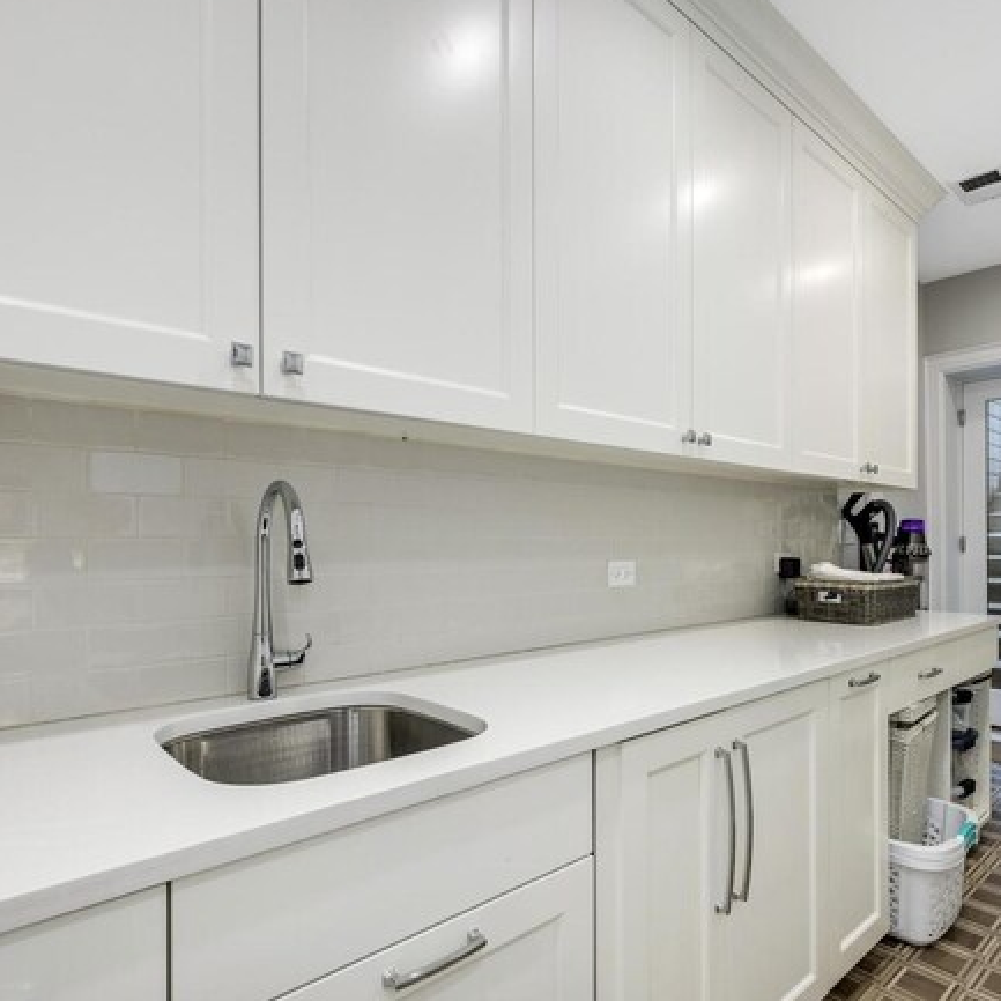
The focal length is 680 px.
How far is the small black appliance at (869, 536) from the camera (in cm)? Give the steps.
Edge pixels: (854, 491), (884, 571)
Real size ≈ 36.4 cm
Size in the image = √((884 − 854)² + (571 − 491)²) = 85 px
Depth = focal length × real size ÷ size in the image = 680 × 36.4 ÷ 85 = 291.2 cm
